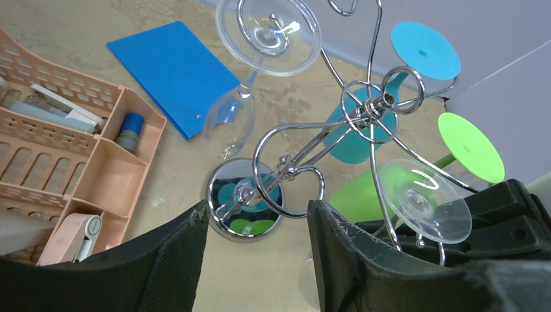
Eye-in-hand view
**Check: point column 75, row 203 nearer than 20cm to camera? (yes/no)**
no

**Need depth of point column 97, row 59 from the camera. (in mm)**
473mm

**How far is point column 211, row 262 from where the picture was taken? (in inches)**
17.1in

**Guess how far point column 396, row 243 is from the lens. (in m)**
0.207m

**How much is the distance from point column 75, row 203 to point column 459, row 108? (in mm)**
1047mm

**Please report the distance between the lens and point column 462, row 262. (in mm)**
197mm

